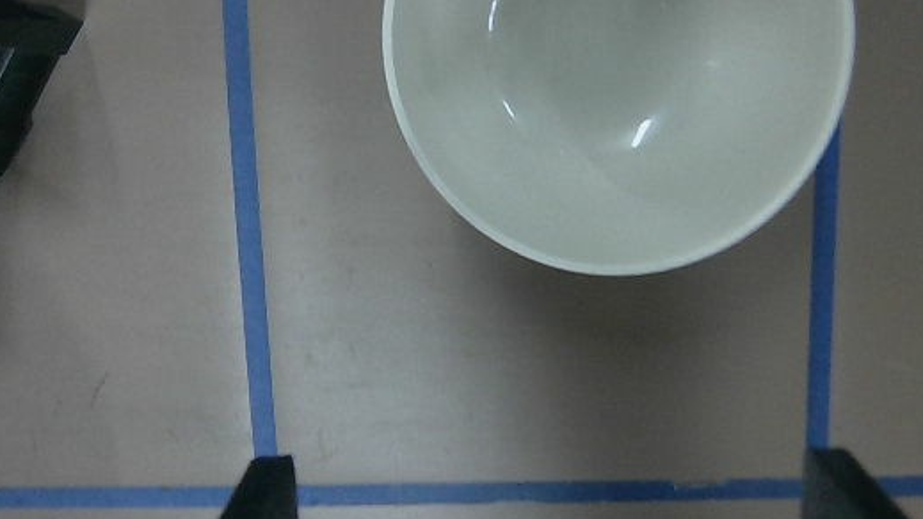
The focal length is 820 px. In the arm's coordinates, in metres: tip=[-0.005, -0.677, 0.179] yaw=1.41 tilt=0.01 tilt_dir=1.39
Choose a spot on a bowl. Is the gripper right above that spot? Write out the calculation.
Bowl: pixel (619, 9)
Going straight down, the gripper lands at: (509, 259)
Error right in the image ≈ 0.046 m
Error up in the image ≈ 0.103 m
Image right, in the arm's axes = (cos(yaw), sin(yaw)) = (cos(1.41), sin(1.41)) = (0.160, 0.987)
Image up, in the arm's axes = (-sin(yaw), cos(yaw)) = (-0.987, 0.160)
Move = error right · image right + error up · image up = 0.046 · (0.160, 0.987) + 0.103 · (-0.987, 0.160) = (-0.094, 0.062) m
Goal = tip + move = (-0.005, -0.677) + (-0.094, 0.062) = (-0.099, -0.615) m
Distance to move = √((-0.094)² + 0.062²) = 0.113 m
Lined up (within 0.02 m)? 0.113 ≥ 0.02, so no
